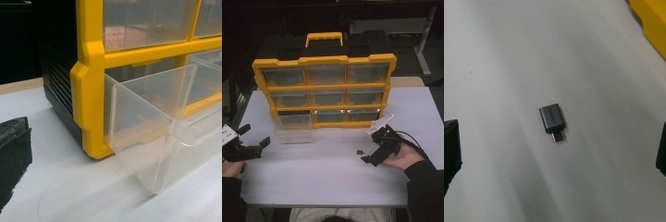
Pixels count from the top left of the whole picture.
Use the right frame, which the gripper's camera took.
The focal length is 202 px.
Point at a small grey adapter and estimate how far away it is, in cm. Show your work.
Location: (553, 121)
Endpoints: (548, 105), (559, 140)
Size in the image = √((559 − 548)² + (140 − 105)²) = 37 px
Physical size ≈ 2.6 cm
Distance = focal length × physical size ÷ size in the image = 202 × 2.6 ÷ 37 = 14.2 cm
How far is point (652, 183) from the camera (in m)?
0.134
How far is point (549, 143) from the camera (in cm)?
14.4
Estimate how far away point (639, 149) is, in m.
0.141
